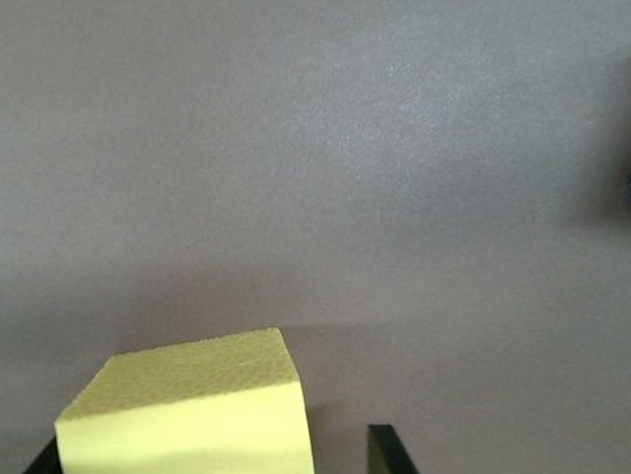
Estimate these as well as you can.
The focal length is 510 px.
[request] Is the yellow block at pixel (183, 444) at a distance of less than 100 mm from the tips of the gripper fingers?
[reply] Yep
